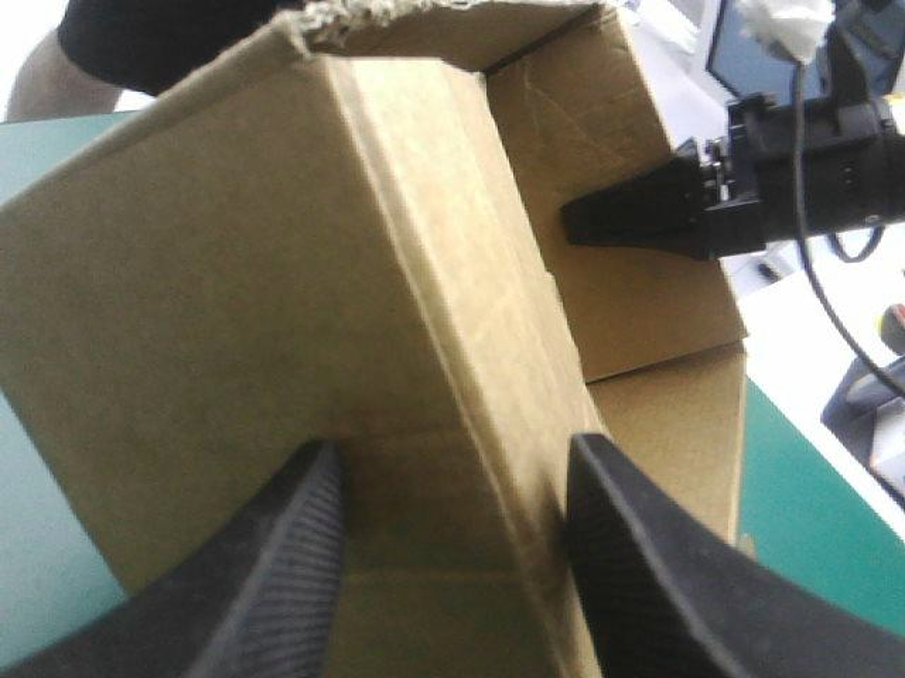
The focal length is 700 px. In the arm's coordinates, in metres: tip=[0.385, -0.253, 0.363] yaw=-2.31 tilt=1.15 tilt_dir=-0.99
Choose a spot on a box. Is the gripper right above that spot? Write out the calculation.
Box: pixel (293, 257)
Going straight down, the gripper lands at: (456, 487)
Gap right in the picture ~ -0.039 m
Gap up in the picture ~ 0.020 m
Picture right, in the arm's axes = (cos(yaw), sin(yaw)) = (cos(-2.31), sin(-2.31)) = (-0.674, -0.739)
Picture up, in the arm's axes = (-sin(yaw), cos(yaw)) = (0.739, -0.674)
Move = gap right * picture right + gap up * picture up = -0.039 * (-0.674, -0.739) + 0.020 * (0.739, -0.674) = (0.041, 0.015) m
Goal = tip + move = (0.385, -0.253) + (0.041, 0.015) = (0.426, -0.238) m
Length of the move = sqrt(0.041**2 + 0.015**2) = 0.044 m
Lined up (within 0.02 m)? 0.044 >= 0.02, so no
